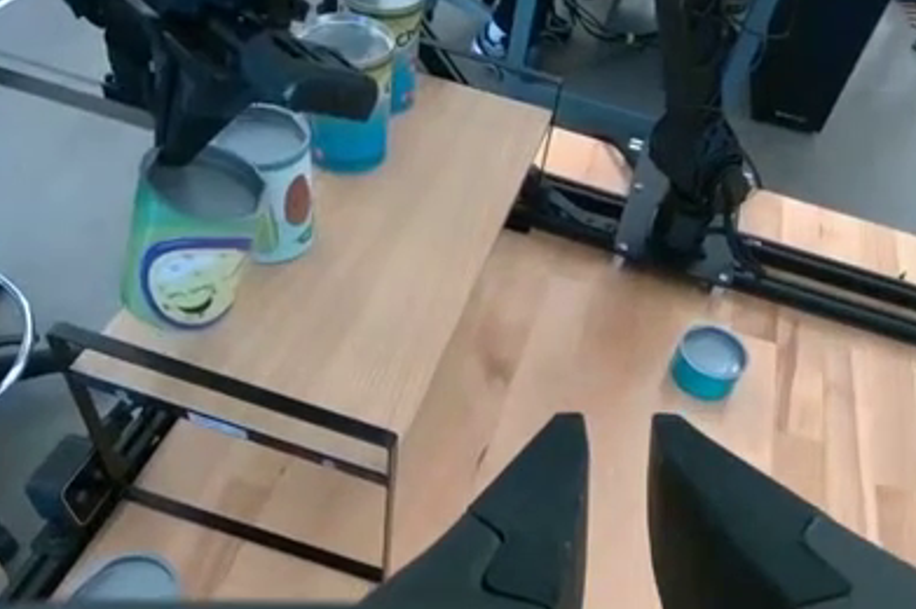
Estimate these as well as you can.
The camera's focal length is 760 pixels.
Numbering them 1 and 2 from the left in this photo, which gets number 1, the small round metal can at (711, 357) or the teal-sided can at (195, 216)?
the teal-sided can
If this shot were displayed unmirrored, unlike a selfie preview, is the small round metal can at (711, 357) on the right or left of the teal-sided can at (195, 216)?
right
By the rule that equal-sized things look smaller with distance, which of two equal-sized objects at these positions would seem largest, the small round metal can at (711, 357) or the teal-sided can at (195, 216)?
the teal-sided can
Suppose the lens is sharp at the distance of the small round metal can at (711, 357). Is the teal-sided can at (195, 216) blurry from being in front of the focus or behind the focus?
in front of the focus
